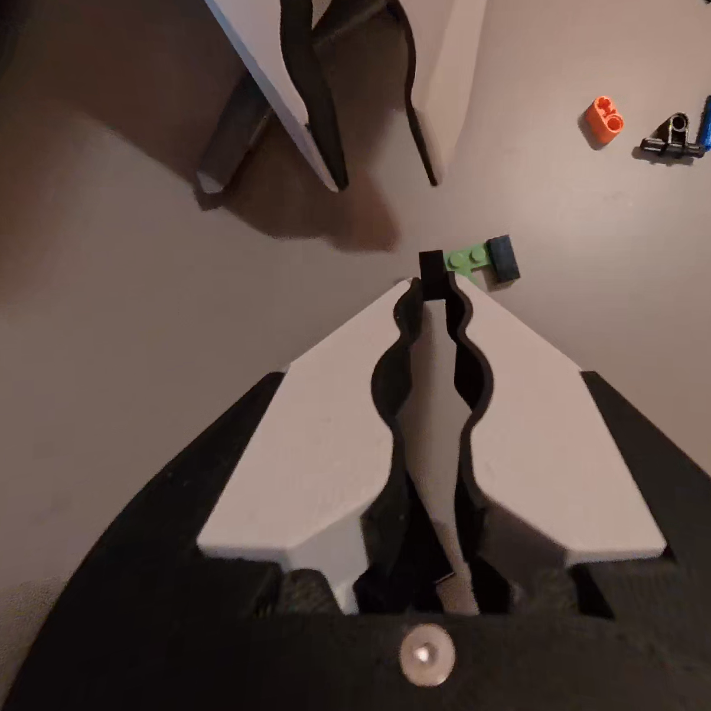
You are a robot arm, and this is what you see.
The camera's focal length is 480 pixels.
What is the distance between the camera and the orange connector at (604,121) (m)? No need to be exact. It's roughly 0.15 meters from the lens.
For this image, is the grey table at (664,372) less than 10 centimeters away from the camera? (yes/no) No.
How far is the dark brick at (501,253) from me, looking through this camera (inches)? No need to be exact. Estimated at 6 inches.
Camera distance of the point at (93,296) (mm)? Around 173 millimeters.
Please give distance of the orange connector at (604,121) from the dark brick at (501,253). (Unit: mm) About 62 millimeters.
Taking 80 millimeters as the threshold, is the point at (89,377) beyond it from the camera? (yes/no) Yes.
